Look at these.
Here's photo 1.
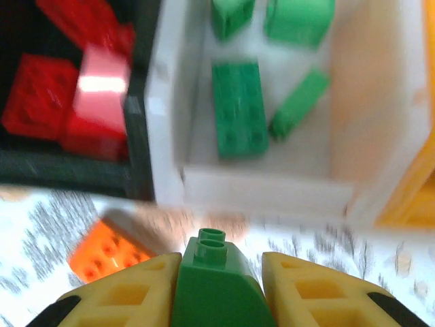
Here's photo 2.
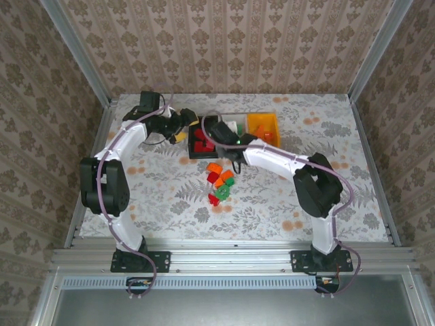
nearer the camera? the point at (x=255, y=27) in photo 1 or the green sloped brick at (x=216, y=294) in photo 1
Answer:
For the point at (x=255, y=27) in photo 1 versus the green sloped brick at (x=216, y=294) in photo 1, closer to the camera is the green sloped brick at (x=216, y=294) in photo 1.
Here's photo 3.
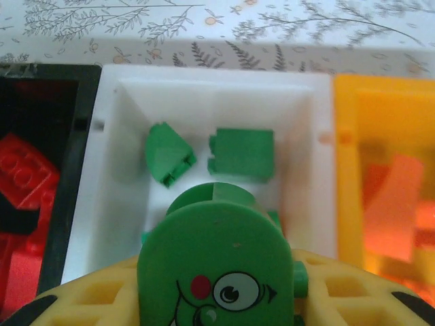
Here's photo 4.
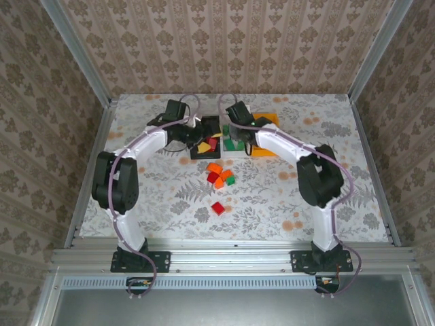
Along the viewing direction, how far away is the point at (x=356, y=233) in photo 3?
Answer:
Seen from the camera, the point at (x=356, y=233) in photo 3 lies at a depth of 11.5 centimetres.
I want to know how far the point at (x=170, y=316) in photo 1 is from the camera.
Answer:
The distance from the camera to the point at (x=170, y=316) in photo 1 is 6.6 centimetres.
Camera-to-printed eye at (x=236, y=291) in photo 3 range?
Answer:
The distance between the lens and the printed eye at (x=236, y=291) in photo 3 is 6.3 centimetres.
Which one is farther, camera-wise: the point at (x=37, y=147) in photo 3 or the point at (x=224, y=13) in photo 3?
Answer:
Out of the point at (x=37, y=147) in photo 3 and the point at (x=224, y=13) in photo 3, the one further from the camera is the point at (x=224, y=13) in photo 3.
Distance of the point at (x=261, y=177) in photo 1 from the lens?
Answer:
The distance between the camera and the point at (x=261, y=177) in photo 1 comes out to 14.0 centimetres.
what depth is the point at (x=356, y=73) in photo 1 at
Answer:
The point at (x=356, y=73) in photo 1 appears at a camera distance of 15.7 centimetres.
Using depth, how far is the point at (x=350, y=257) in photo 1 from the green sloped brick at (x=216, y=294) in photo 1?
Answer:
The 3D distance between the point at (x=350, y=257) in photo 1 and the green sloped brick at (x=216, y=294) in photo 1 comes to 14.0 centimetres.
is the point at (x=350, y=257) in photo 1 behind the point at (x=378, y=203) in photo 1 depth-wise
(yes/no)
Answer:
yes
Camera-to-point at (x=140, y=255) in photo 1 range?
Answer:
The estimated depth of the point at (x=140, y=255) in photo 1 from the camera is 15.6 centimetres.
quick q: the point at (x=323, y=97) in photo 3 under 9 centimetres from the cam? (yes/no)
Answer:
no
